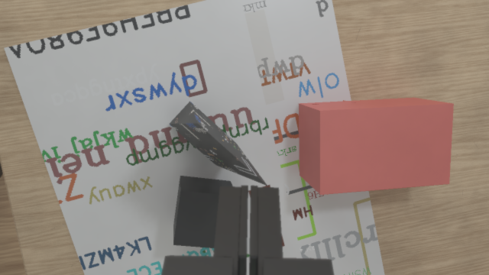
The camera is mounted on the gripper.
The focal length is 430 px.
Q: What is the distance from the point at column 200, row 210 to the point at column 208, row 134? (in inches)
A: 4.8
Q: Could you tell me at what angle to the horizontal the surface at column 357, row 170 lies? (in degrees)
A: 0
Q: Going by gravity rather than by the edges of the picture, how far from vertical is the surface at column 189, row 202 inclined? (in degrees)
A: 90
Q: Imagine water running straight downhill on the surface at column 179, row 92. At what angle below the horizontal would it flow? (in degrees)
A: 0
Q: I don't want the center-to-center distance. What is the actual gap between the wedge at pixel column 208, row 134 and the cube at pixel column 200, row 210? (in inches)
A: 0.5
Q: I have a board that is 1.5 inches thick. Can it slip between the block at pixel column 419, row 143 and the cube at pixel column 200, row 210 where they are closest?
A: Yes
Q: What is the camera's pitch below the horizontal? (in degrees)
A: 77
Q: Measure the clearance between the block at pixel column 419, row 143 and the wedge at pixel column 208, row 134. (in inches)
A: 2.4
